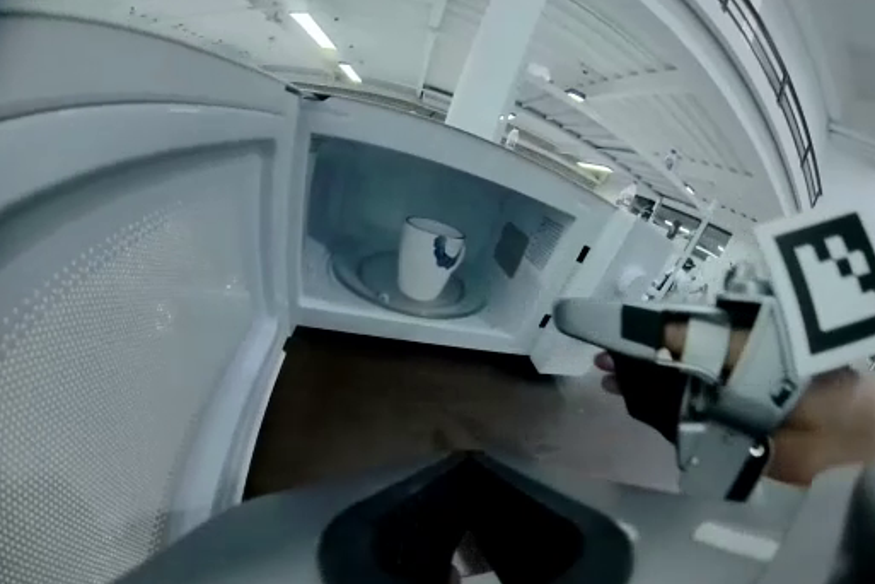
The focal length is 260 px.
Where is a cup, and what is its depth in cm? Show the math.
Position in the image: (428, 258)
Edge pixels: (400, 258), (459, 263)
Size in pixels = √((459 − 400)² + (263 − 258)²) = 59 px
True size ≈ 6.9 cm
Depth = focal length × true size / size in pixels = 260 × 6.9 / 59 = 30.4 cm
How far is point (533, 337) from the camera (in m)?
0.343
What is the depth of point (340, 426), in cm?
20.0
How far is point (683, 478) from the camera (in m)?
0.115
